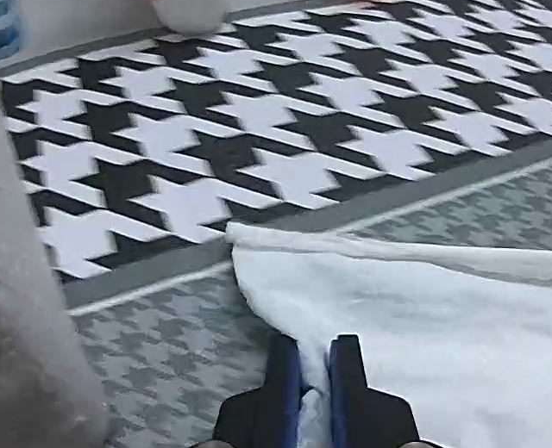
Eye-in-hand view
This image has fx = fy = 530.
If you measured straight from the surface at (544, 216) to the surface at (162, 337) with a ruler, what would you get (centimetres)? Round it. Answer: Best guess: 13 centimetres.
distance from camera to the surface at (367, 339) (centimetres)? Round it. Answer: The camera is 13 centimetres from the surface at (367, 339).
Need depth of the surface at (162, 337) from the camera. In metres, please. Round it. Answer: 0.13 metres or so.
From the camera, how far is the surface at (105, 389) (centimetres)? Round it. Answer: The camera is 12 centimetres from the surface at (105, 389).
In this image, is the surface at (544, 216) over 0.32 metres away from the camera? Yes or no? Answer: no
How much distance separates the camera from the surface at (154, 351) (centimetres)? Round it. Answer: That's 13 centimetres.
